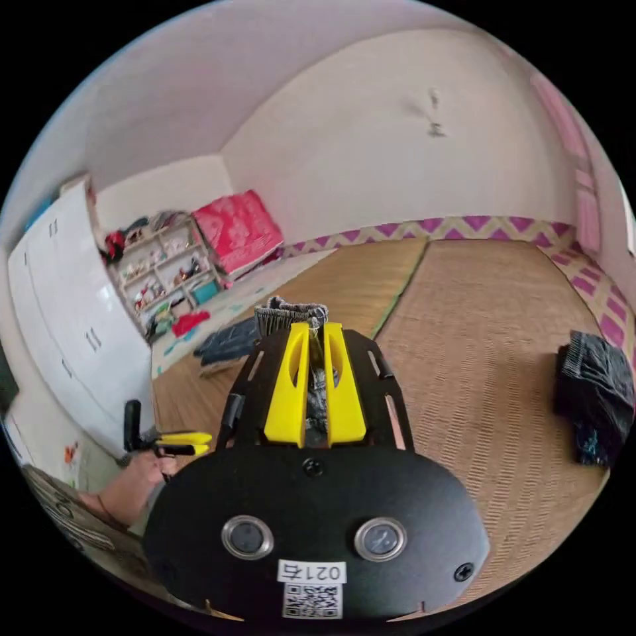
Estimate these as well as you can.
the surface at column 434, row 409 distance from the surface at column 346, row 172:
232.1 cm.
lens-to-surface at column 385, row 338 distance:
66.8 cm.
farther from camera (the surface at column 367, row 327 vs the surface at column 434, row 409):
The surface at column 367, row 327.
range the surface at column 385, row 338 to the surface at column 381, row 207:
175.3 cm.
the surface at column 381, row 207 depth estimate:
174.0 cm.
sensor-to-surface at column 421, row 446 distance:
33.7 cm.
